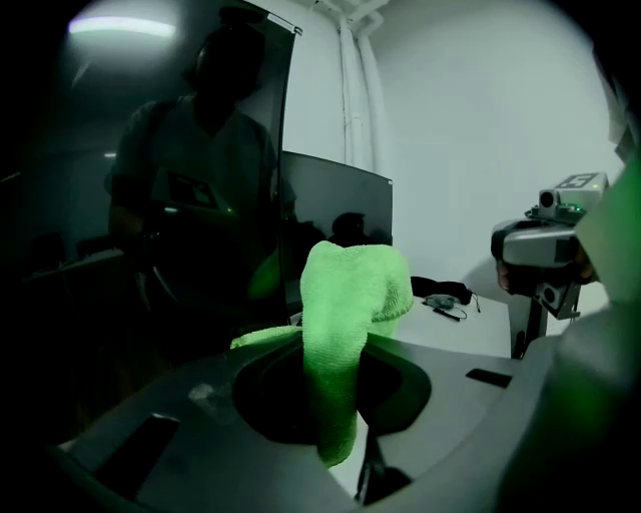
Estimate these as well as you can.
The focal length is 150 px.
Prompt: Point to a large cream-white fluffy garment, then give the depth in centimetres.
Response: I can't answer that: there isn't a large cream-white fluffy garment in the photo.

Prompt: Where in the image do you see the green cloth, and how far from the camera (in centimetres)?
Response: [345, 300], 7.4 cm

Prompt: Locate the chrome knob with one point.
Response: I can't find the chrome knob in this picture.

